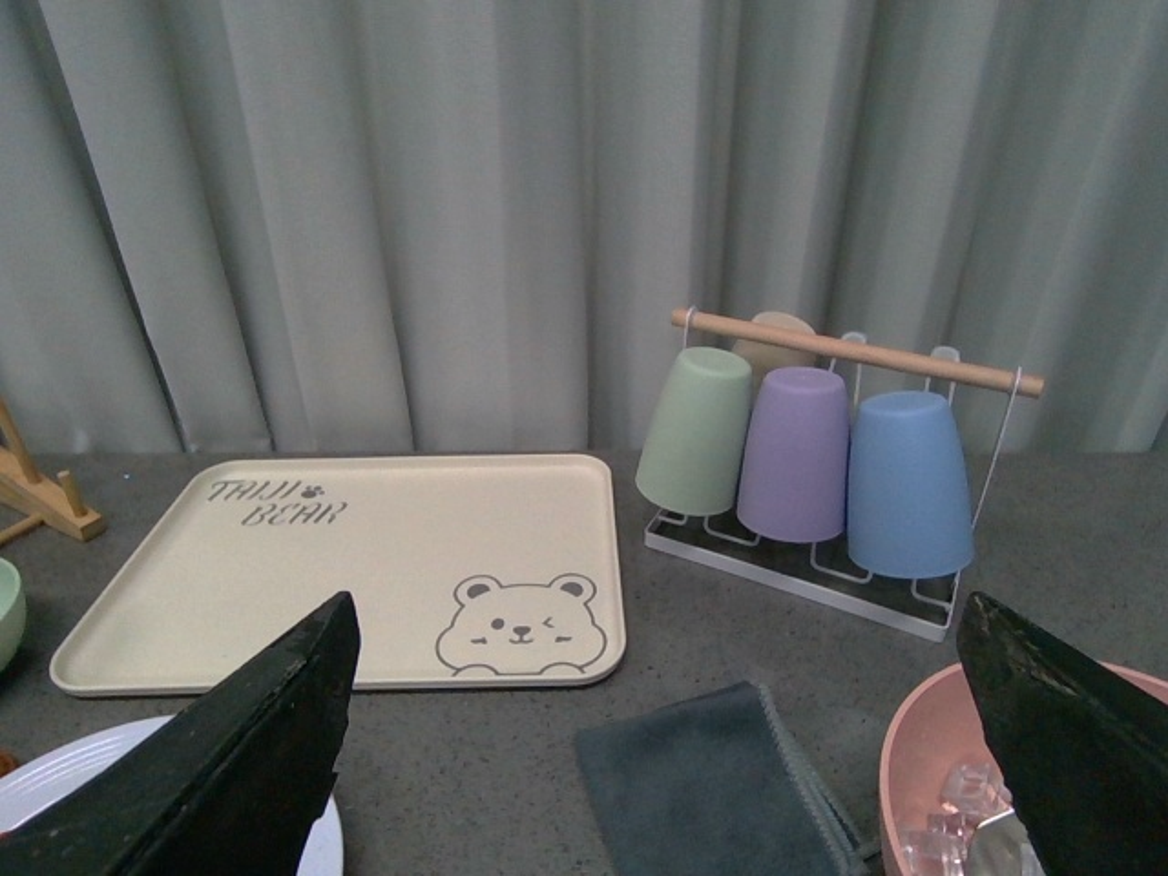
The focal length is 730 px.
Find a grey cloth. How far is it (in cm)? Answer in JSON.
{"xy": [703, 789], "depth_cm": 39.2}
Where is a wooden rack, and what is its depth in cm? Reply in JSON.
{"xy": [50, 502], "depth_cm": 60.1}
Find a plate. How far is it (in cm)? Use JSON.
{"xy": [30, 789], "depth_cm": 37.6}
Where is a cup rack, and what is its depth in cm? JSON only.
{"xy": [816, 573], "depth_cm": 54.0}
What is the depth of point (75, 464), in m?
0.705
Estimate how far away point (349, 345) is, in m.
0.658
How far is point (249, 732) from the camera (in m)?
0.073
